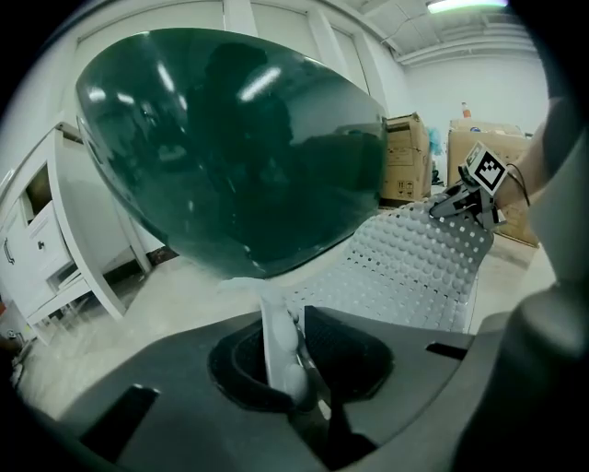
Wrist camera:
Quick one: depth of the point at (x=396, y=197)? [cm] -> 72.3cm
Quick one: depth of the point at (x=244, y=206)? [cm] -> 26.3cm
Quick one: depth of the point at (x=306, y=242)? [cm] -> 41.3cm
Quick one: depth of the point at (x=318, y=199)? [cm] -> 36.7cm
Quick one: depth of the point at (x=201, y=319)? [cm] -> 30.6cm
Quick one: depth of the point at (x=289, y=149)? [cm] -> 25.7cm
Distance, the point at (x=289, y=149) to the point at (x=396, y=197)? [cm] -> 78.6cm
